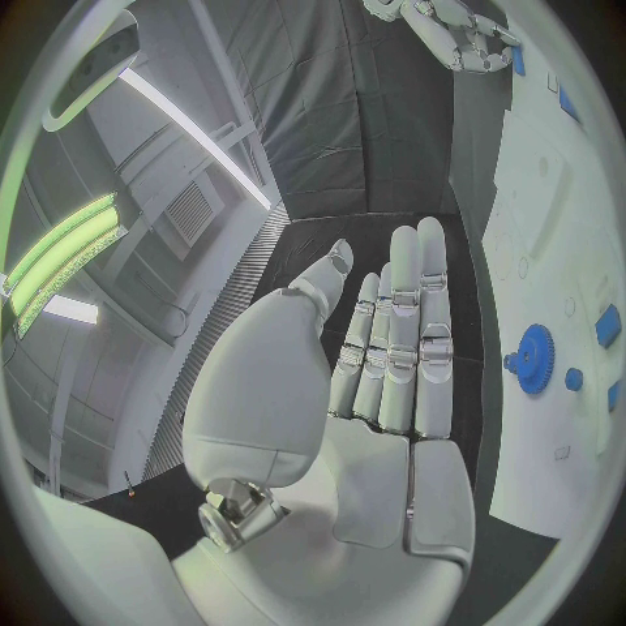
depth of the spot at (314,116)
Measure in meters. Just the number. Answer: 0.90
How far is the spot at (393,158) away from the spot at (174,368)? Measure in meters. Just the number. Answer: 2.11
Estimate depth: the spot at (377,155). Measure in meters. Just the number. Answer: 0.93
